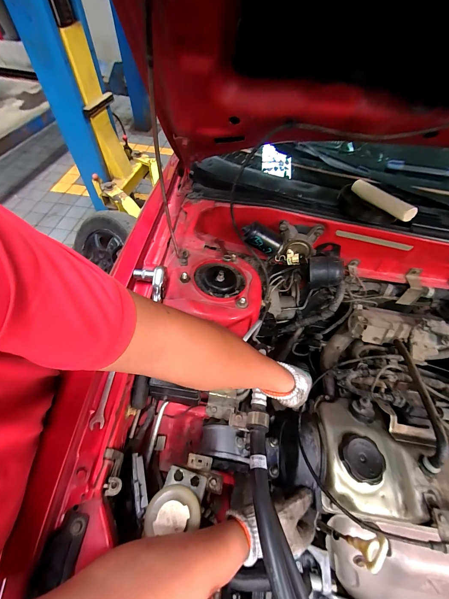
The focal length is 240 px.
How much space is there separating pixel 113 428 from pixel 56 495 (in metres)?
0.091

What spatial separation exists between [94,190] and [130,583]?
1922 millimetres

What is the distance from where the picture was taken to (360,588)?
43.1cm

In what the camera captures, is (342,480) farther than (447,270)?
No

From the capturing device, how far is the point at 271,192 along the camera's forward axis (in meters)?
0.586

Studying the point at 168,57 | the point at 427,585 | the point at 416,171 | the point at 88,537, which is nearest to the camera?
the point at 88,537

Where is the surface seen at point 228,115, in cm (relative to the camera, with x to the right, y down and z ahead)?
(0.8, -33.0, 43.7)

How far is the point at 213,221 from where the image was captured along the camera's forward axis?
65.4cm

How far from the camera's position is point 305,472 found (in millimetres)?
418

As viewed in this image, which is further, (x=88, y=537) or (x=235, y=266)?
(x=235, y=266)

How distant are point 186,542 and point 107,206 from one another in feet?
6.047

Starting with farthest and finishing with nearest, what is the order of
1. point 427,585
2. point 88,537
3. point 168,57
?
point 427,585 > point 168,57 > point 88,537

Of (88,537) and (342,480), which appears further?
(342,480)

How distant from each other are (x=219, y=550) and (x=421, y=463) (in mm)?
331

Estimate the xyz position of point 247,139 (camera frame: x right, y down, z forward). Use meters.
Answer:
(0.047, -0.325, 0.494)

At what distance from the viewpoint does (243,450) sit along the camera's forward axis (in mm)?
444

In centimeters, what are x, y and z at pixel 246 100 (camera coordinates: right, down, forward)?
(3.7, -33.0, 40.4)

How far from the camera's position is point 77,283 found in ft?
0.658

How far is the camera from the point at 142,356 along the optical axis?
9.68 inches

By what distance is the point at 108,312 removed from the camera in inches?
8.36

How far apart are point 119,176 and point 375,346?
1825 millimetres

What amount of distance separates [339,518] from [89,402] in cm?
47.2

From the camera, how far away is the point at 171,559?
274mm
